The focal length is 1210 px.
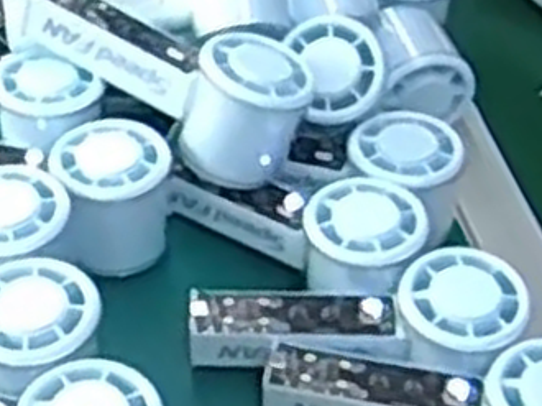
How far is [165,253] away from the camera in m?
0.613

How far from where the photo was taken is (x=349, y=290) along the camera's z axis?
1.851ft

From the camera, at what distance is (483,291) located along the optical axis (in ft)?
1.791

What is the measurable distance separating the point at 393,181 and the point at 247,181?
72 mm

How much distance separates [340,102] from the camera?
620mm

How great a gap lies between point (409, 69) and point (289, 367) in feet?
0.698

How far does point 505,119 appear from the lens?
826 mm

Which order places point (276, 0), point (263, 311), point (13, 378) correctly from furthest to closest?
1. point (276, 0)
2. point (263, 311)
3. point (13, 378)

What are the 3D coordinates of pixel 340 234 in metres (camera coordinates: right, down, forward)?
(0.032, 0.015, 0.569)

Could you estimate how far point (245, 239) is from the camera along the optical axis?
0.620 m

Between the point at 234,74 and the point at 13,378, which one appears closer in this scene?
the point at 13,378

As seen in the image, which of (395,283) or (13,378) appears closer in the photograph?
(13,378)

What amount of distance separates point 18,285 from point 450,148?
0.755 feet

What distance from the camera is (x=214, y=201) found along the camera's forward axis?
61.0 centimetres

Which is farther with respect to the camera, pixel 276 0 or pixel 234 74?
pixel 276 0

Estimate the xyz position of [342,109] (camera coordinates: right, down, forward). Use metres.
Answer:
(0.036, -0.048, 0.620)

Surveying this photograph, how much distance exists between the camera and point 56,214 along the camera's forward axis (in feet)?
1.784

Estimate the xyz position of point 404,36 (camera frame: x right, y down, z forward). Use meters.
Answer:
(0.075, -0.093, 0.689)

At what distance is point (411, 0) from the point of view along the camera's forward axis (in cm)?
71.8

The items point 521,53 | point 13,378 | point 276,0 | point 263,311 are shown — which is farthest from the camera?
point 521,53

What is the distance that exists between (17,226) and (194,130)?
112 mm

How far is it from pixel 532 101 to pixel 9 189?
0.405m

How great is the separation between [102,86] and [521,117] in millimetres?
326
